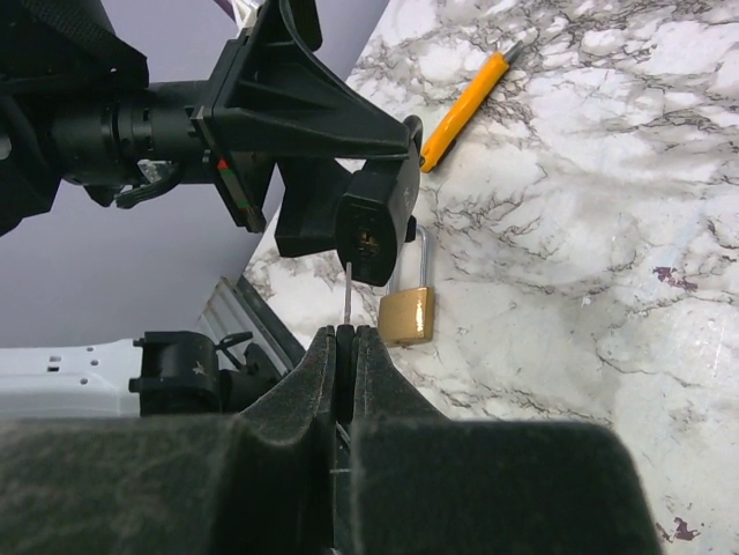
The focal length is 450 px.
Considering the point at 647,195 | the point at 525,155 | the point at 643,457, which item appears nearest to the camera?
the point at 643,457

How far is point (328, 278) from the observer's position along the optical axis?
1.678 feet

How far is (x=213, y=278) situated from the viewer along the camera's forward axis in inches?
28.39

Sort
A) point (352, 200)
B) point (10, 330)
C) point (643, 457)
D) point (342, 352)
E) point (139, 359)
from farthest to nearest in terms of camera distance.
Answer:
1. point (10, 330)
2. point (139, 359)
3. point (643, 457)
4. point (352, 200)
5. point (342, 352)

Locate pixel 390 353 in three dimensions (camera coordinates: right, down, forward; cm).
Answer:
(1.6, 6.4, 40.2)

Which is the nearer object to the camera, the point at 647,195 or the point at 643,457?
the point at 643,457

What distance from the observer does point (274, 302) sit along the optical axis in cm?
58.5

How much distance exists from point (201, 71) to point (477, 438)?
68.0cm

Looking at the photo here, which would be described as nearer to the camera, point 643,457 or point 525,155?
point 643,457

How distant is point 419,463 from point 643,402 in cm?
26.7

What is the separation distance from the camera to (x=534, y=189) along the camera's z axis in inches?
13.86

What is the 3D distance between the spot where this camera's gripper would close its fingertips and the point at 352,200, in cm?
6.2

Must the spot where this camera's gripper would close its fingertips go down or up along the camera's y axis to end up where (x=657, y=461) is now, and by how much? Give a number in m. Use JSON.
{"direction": "down", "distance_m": 0.076}

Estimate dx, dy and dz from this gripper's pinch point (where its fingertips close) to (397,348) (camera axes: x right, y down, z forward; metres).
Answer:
(0.027, 0.040, 0.248)

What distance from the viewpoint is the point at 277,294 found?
583mm

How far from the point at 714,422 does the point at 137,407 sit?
0.406 m

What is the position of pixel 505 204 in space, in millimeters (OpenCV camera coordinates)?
(107, -62, 367)

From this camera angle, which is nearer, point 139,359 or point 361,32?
point 139,359

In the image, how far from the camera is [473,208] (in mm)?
390

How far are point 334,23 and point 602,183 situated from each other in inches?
20.40

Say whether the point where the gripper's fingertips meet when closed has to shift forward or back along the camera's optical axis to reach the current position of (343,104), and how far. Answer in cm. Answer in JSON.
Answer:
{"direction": "forward", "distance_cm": 5.6}

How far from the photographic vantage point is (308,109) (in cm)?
20.4

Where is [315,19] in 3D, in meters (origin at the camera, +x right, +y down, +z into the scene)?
(-0.037, -0.169, 0.290)

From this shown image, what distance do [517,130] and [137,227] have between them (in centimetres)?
52.1

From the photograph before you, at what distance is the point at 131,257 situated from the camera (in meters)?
0.643

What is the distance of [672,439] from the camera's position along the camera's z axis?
23.4 centimetres

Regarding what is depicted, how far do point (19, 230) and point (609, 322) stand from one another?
2.169 ft
